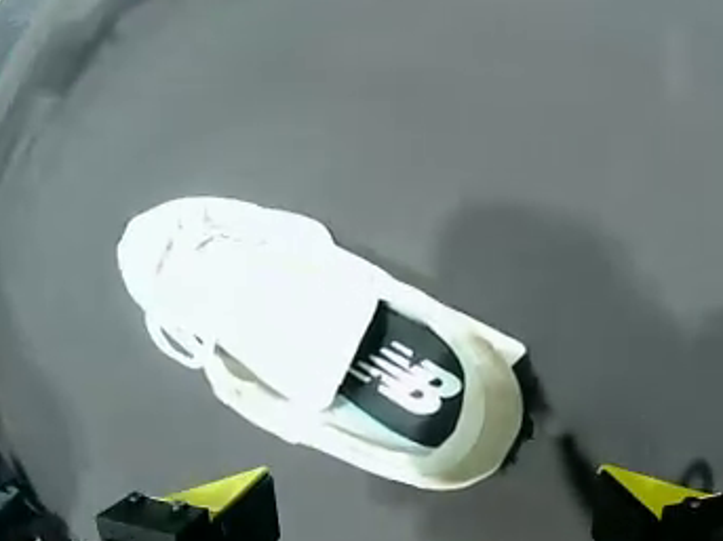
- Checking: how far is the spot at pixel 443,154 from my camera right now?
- Approximately 0.293 m
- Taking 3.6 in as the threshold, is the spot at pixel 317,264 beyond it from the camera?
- Yes
